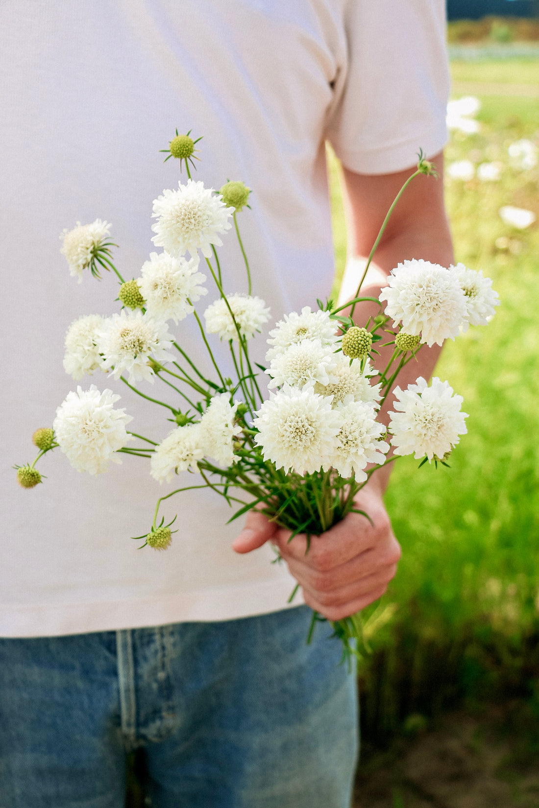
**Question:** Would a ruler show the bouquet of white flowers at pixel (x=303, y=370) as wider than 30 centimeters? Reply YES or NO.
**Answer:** YES

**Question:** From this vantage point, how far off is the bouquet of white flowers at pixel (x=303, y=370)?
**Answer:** About 715 millimeters

